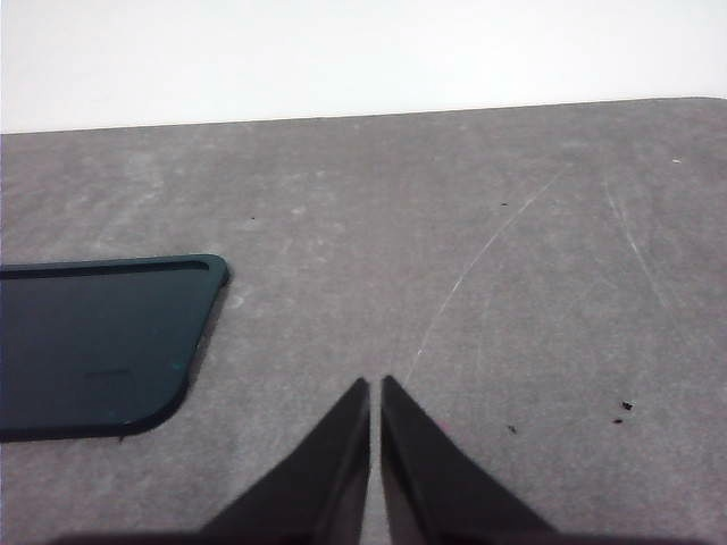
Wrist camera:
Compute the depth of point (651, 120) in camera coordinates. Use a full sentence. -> The z-distance from the camera to point (651, 120) is 630 millimeters.
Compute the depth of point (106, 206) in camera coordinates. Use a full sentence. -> The z-distance from the camera to point (106, 206) is 487 millimeters.
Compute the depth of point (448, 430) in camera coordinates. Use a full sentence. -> The z-distance from the camera to point (448, 430) is 255 millimeters.
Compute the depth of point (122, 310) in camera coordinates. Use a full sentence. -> The z-distance from the camera to point (122, 310) is 345 millimeters.
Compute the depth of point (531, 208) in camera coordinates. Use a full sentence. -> The z-distance from the camera to point (531, 208) is 451 millimeters.
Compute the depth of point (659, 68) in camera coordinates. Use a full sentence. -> The z-distance from the camera to point (659, 68) is 670 millimeters.
